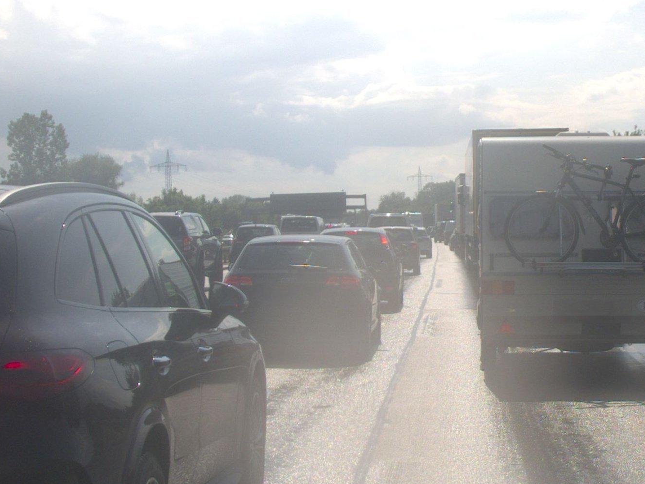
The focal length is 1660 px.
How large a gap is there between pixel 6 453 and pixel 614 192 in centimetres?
1188

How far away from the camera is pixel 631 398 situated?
15.3 m

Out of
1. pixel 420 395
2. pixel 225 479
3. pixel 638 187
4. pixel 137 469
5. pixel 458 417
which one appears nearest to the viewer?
pixel 137 469

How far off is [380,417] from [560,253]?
359cm

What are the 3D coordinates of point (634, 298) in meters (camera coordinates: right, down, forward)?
(2.97, 0.53, 15.69)

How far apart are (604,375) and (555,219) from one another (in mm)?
1715

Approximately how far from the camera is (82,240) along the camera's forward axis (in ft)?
18.7

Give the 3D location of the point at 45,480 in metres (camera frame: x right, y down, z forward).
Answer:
(-0.77, 0.66, 4.62)

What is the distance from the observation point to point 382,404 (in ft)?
45.7

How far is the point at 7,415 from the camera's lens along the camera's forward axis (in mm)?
4657

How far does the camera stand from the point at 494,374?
16.3 m

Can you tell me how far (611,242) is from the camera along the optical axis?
15.8m

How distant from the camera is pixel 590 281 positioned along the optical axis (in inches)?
620

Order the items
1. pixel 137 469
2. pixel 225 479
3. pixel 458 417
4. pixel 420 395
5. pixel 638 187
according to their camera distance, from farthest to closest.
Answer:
pixel 638 187 → pixel 420 395 → pixel 458 417 → pixel 225 479 → pixel 137 469

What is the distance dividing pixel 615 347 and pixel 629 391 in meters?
1.09

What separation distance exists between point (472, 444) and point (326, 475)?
188 centimetres

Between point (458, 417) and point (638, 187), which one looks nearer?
point (458, 417)

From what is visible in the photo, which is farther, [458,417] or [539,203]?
[539,203]

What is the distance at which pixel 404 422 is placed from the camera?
41.1 ft

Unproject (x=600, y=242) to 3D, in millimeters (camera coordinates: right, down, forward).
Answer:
(2653, 2, 15796)

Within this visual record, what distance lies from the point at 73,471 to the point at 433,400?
380 inches

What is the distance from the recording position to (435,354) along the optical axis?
19428 millimetres
